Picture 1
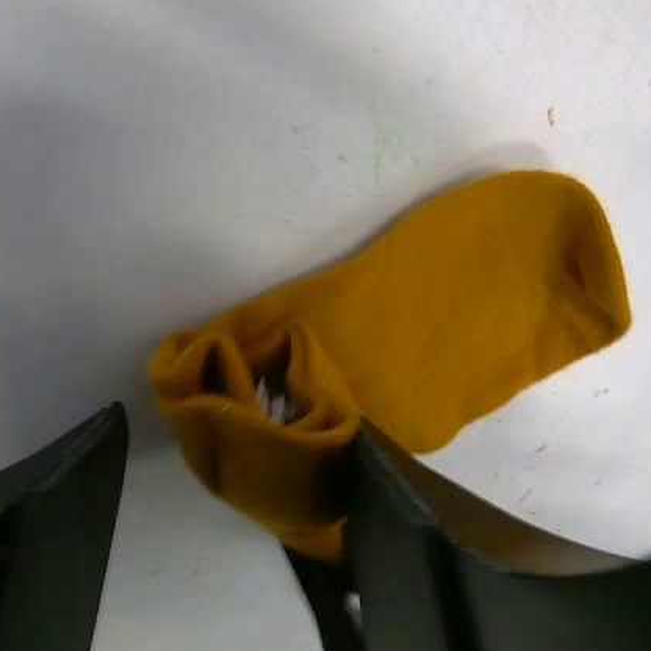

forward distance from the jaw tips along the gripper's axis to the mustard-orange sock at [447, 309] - 4.7 centimeters
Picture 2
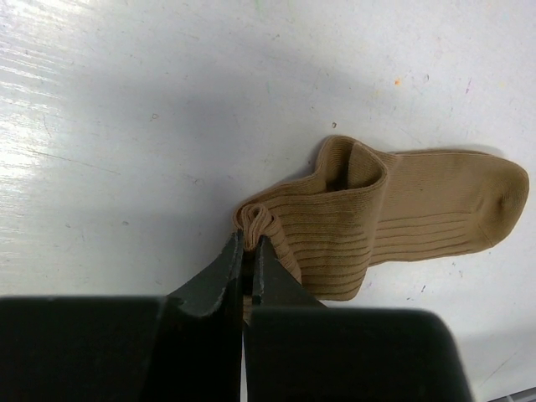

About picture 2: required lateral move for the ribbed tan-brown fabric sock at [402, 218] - Right
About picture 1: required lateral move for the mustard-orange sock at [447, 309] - Right
